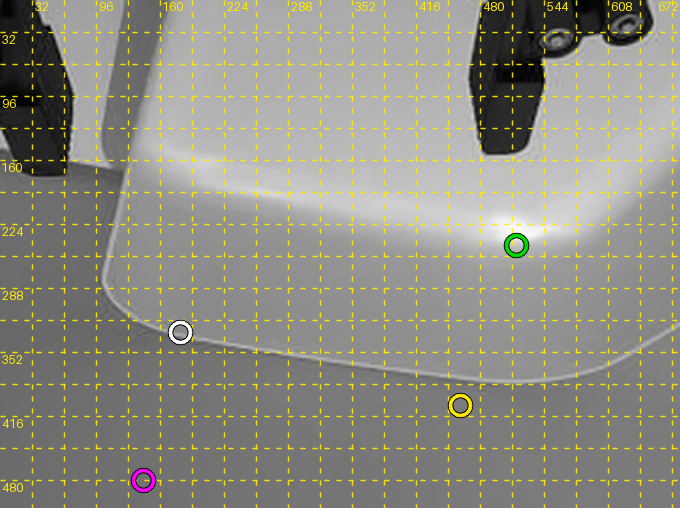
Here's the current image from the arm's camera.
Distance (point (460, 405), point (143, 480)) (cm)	16
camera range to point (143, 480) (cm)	38
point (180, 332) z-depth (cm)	41
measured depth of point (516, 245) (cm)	49
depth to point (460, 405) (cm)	46
